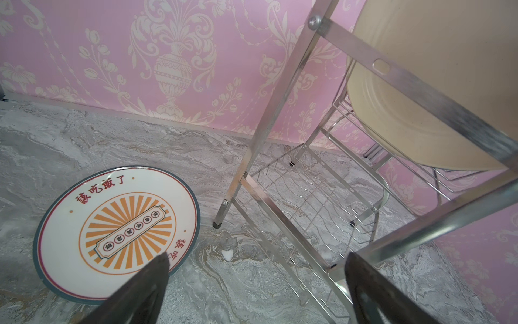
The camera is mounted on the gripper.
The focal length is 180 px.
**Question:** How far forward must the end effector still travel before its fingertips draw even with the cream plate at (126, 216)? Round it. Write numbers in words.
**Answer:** Six inches.

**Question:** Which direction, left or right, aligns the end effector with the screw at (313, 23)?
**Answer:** Right.

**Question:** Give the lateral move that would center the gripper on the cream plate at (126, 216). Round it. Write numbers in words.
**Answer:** Left: eight inches.

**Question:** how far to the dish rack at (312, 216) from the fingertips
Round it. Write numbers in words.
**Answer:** Sixteen inches.

